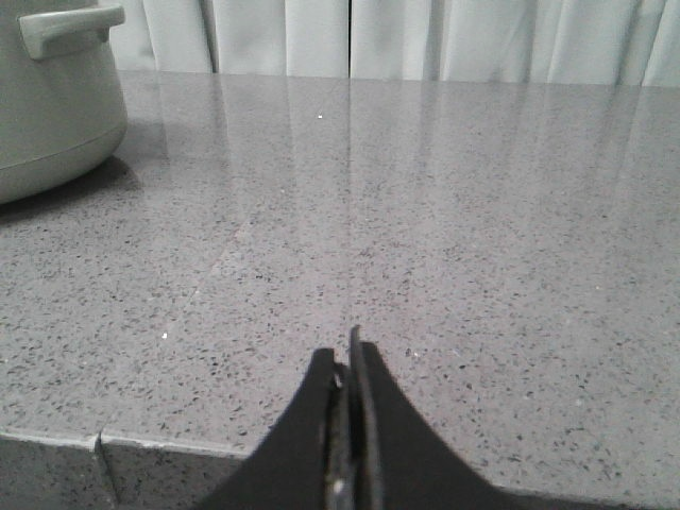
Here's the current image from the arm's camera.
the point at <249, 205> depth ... 36.8 centimetres
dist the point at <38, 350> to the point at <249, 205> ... 16.7 centimetres
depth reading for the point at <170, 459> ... 19.1 centimetres
